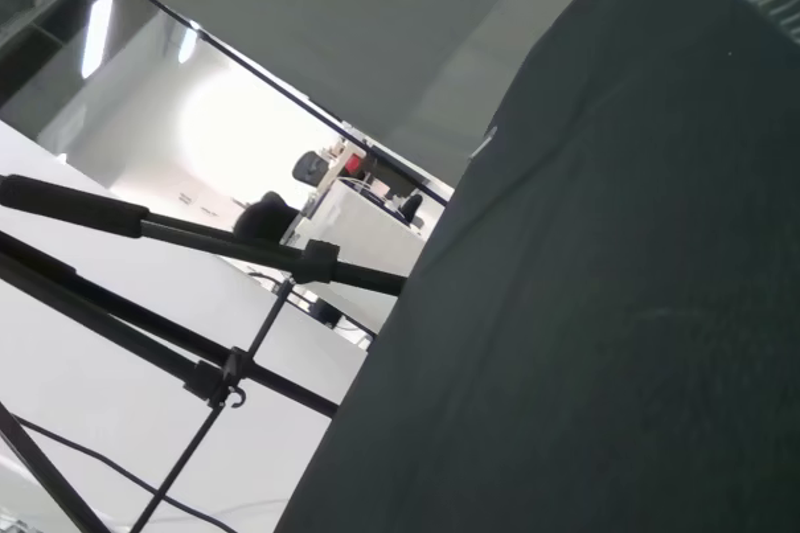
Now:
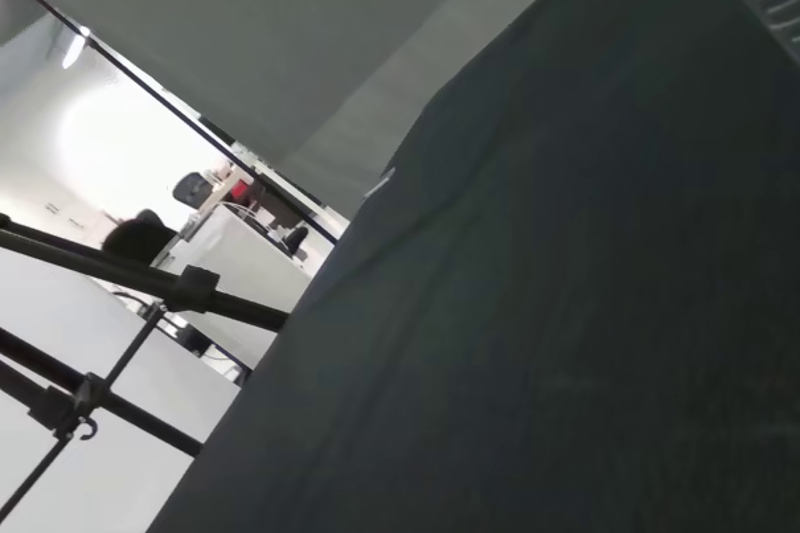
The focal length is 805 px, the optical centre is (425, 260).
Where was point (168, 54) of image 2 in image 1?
[274, 39]
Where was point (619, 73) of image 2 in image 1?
[714, 4]
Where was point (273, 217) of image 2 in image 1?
[387, 188]
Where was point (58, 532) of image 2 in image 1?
[220, 496]
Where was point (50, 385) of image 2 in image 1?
[201, 360]
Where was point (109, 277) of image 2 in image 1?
[237, 254]
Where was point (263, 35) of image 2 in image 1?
[361, 7]
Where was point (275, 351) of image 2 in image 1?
[397, 312]
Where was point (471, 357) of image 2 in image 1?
[579, 303]
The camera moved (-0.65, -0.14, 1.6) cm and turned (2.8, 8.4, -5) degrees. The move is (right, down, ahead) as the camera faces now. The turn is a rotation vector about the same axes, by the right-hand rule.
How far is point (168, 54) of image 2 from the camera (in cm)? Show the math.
In image 1: (274, 39)
Lens distortion: small
Corrected for the turn = (274, 39) rotated by (-2.8, -8.4, 5) degrees = (169, 56)
Disparity in y = 56 − 54 = 2 px, too small to triangulate
Estimated depth ≈ 180.5 cm
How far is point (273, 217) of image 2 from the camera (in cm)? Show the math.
In image 1: (387, 188)
Lens distortion: small
Corrected for the turn = (387, 188) rotated by (-2.8, -8.4, 5) degrees = (272, 218)
Disparity in x = 272 − 273 = -1 px, too small to triangulate
Estimated depth ≈ 388.2 cm
